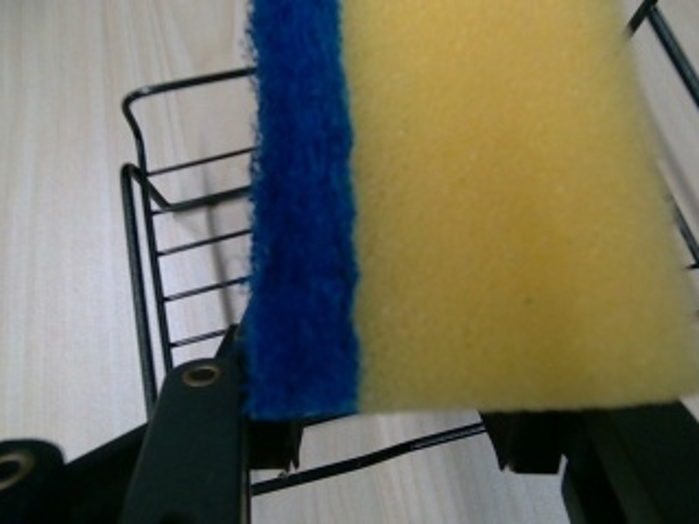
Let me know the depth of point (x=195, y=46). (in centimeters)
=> roughly 25.2 centimeters
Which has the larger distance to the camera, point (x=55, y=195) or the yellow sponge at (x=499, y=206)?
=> point (x=55, y=195)
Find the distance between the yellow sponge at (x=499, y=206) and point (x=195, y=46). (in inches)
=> roughly 9.5 inches
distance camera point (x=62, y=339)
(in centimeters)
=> roughly 20.3 centimeters
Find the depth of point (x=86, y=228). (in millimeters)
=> roughly 220 millimeters
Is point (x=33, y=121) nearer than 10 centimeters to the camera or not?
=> no
